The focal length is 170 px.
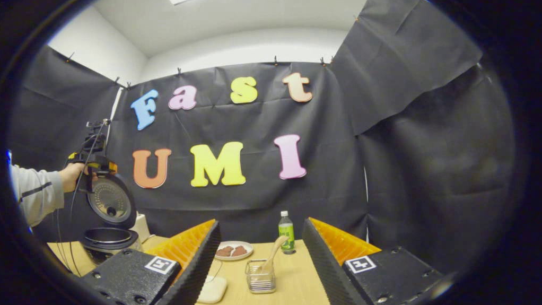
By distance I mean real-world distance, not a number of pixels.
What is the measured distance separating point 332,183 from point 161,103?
1380 millimetres

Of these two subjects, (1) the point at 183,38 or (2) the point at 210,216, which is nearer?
(2) the point at 210,216

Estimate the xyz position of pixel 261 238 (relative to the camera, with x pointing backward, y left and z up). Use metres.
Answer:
(-0.899, 0.052, -0.588)

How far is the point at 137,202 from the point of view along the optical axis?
0.77m

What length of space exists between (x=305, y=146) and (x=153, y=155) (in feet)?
3.37

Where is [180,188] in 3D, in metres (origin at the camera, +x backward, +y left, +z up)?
(-0.925, 0.565, -0.251)

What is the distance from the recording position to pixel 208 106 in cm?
113.4

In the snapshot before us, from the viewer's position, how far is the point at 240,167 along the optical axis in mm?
1040

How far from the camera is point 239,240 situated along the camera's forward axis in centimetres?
89.3

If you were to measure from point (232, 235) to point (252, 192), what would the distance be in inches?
13.28

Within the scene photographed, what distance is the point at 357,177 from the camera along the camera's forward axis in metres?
0.96

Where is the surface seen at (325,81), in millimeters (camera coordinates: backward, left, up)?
(-1187, -443, 638)

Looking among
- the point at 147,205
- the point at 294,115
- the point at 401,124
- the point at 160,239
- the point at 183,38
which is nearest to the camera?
the point at 401,124

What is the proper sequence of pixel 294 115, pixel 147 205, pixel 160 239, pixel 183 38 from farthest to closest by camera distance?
pixel 183 38 → pixel 294 115 → pixel 147 205 → pixel 160 239

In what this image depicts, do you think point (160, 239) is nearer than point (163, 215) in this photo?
Yes

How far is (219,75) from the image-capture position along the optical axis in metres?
1.22

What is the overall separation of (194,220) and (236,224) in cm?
26.3

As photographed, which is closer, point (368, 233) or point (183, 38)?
point (368, 233)

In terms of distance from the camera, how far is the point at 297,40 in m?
1.61

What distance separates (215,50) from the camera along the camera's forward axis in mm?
1606

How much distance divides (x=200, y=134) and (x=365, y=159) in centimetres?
110.4

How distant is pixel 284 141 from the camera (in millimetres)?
1075

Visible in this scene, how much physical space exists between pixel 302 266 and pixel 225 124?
3.410ft
